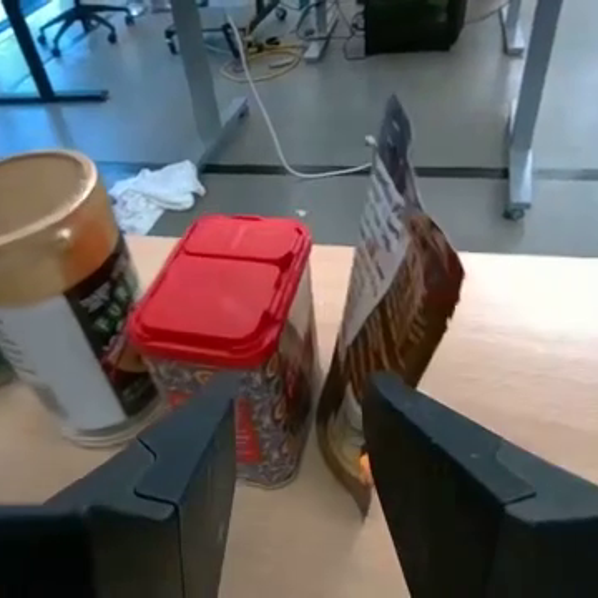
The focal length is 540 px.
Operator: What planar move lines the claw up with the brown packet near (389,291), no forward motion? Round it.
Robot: 3cm to the right, then 0cm up
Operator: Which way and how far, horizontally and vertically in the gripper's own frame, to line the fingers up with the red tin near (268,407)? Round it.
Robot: 1cm to the left, then 4cm down
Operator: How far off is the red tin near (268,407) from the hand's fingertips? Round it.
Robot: 6cm
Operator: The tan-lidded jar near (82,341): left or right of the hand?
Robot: Left
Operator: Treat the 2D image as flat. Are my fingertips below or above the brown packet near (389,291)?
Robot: Below
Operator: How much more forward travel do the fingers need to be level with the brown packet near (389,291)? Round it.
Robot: 5cm
